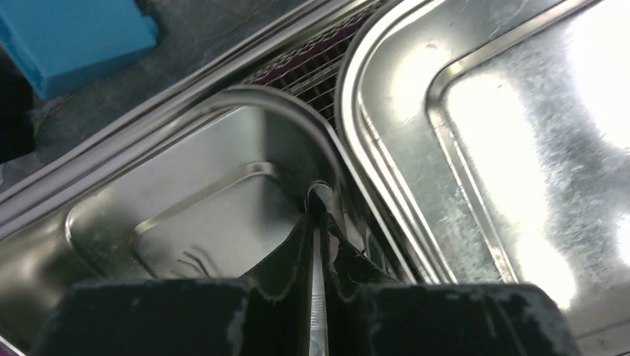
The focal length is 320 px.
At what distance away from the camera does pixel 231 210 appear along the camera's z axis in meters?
0.159

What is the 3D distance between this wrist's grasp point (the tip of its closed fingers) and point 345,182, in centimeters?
2.3

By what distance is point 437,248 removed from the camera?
0.520 ft

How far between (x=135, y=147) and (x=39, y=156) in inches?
2.27

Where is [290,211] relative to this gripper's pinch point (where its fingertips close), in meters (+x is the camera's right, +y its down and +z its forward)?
(-0.013, -0.002, 0.009)

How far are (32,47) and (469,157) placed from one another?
0.166 m

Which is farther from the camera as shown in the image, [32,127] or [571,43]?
[32,127]

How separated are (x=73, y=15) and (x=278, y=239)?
12.1cm

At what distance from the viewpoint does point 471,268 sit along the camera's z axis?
6.48 inches

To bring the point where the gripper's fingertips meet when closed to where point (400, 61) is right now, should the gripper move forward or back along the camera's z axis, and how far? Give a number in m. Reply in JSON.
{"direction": "back", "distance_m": 0.020}

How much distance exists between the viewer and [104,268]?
0.561 feet

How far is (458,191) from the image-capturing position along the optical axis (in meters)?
0.149

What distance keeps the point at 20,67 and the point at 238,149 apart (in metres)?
0.095

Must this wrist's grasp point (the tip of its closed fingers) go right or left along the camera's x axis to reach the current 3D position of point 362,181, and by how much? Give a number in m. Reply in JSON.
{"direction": "right", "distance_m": 0.020}

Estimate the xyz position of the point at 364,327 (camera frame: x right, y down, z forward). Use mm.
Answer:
(5, 16, 34)

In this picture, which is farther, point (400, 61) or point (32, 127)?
point (32, 127)

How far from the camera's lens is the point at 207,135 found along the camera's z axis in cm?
14.3

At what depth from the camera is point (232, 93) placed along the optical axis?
13.1 centimetres

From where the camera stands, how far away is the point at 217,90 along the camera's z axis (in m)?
0.135

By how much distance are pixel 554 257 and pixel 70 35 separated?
227 millimetres

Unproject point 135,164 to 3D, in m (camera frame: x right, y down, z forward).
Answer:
(-0.085, -0.007, 0.148)

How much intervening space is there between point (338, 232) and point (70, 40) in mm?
112

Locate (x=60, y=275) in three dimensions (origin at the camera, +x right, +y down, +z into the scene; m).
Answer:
(-0.129, 0.048, 0.158)

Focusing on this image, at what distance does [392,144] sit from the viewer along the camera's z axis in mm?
141
